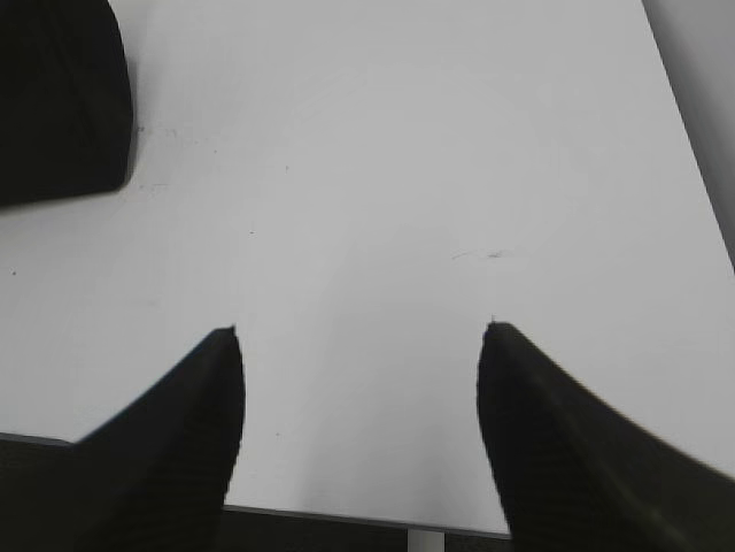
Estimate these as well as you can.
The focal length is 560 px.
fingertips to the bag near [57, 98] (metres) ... 0.308
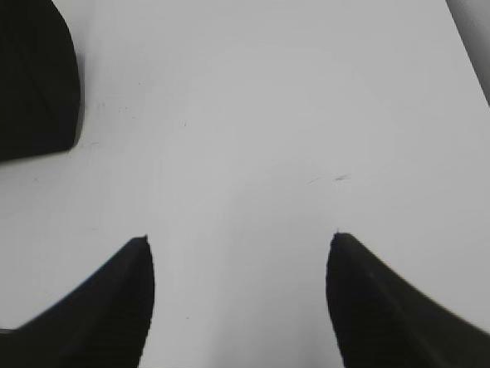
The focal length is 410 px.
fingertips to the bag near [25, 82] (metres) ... 0.306
